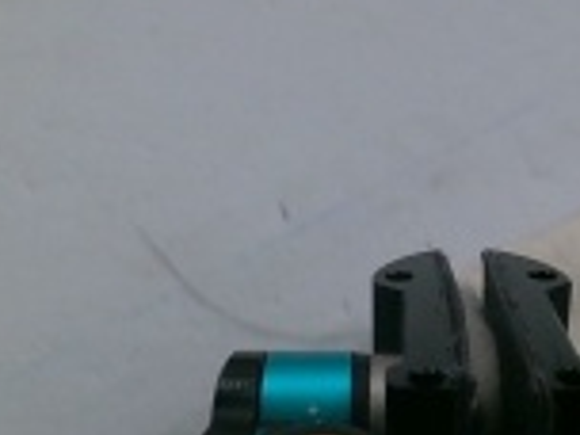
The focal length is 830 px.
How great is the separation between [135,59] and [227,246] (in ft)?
0.160

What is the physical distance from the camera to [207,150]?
6.12 inches

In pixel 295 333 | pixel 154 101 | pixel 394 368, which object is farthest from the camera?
pixel 154 101

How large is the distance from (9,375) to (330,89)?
8.1cm

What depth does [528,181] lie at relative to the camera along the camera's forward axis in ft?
0.510

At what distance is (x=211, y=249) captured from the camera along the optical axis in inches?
5.58

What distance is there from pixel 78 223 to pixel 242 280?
0.029 meters

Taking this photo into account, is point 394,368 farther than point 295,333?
No

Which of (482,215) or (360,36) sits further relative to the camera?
(360,36)

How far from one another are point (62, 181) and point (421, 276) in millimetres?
77

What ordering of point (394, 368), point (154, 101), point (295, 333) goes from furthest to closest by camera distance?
point (154, 101) → point (295, 333) → point (394, 368)

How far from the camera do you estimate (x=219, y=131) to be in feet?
0.521

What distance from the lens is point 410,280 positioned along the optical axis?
9.7 cm

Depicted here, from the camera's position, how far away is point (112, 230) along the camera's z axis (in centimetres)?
14.3

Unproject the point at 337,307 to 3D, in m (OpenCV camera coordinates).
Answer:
(0.008, 0.015, 0.136)

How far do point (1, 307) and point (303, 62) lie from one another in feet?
0.250

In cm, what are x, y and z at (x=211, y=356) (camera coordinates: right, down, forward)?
(-1.2, 2.2, 12.9)

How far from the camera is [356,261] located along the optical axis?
0.142 meters

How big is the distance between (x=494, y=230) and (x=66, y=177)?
0.249 feet

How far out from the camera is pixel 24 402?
12.3 cm

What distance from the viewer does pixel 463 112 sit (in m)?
0.166

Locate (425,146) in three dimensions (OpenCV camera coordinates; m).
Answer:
(0.026, -0.013, 0.160)

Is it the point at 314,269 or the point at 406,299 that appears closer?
the point at 406,299
